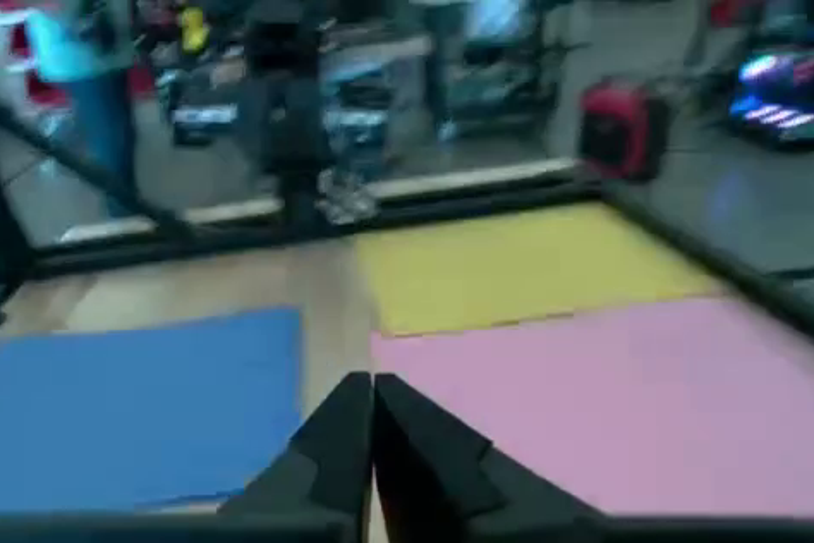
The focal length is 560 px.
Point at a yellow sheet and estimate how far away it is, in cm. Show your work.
Position in the image: (476, 274)
Opposite edges: (372, 289), (663, 246)
Apparent size = √((663 - 372)² + (289 - 246)²) = 294 px
True size ≈ 28.6 cm
Depth = focal length · true size / apparent size = 560 · 28.6 / 294 = 54.5 cm
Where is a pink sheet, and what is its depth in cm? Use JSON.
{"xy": [667, 404], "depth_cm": 35.3}
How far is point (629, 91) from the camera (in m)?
1.927
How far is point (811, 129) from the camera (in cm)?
207.4
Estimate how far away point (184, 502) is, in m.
0.344
